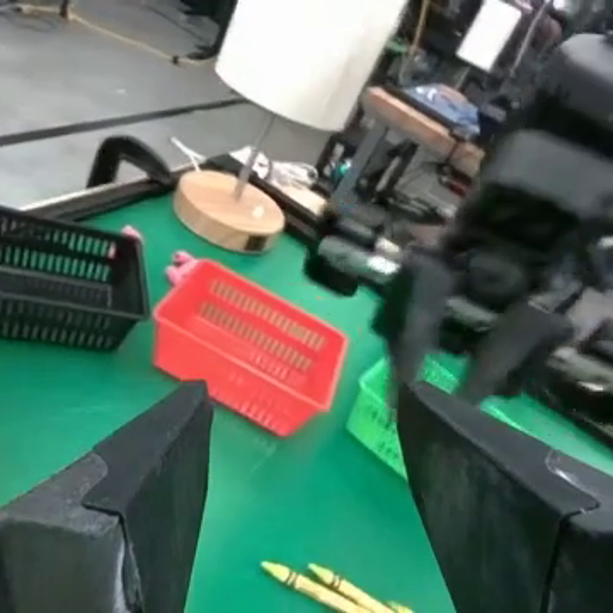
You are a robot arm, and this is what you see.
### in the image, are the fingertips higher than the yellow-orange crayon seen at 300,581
yes

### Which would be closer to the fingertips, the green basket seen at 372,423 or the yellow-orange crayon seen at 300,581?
the yellow-orange crayon

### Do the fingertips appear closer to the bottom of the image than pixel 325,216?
yes

